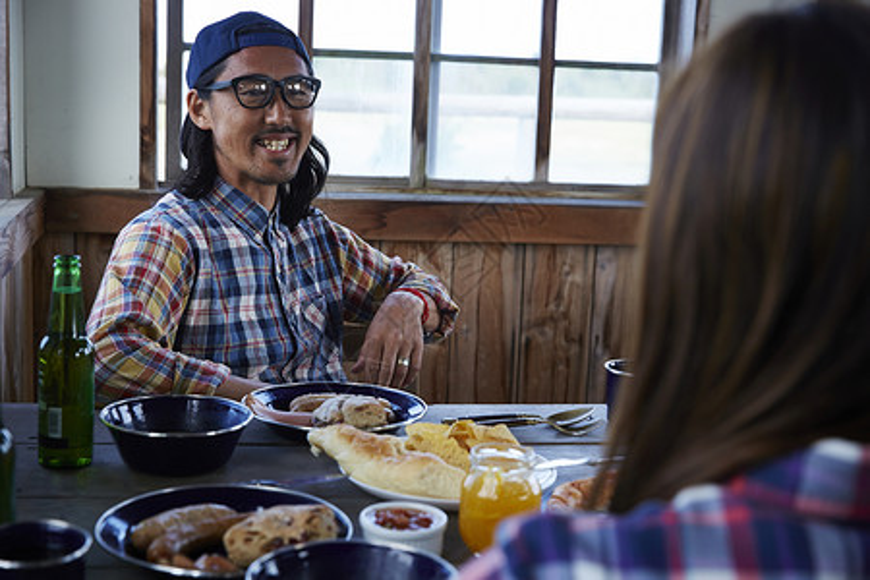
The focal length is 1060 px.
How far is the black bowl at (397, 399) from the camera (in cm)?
185.7
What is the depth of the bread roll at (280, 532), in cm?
115.5
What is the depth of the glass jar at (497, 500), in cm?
124.6
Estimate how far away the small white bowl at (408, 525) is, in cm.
119.3
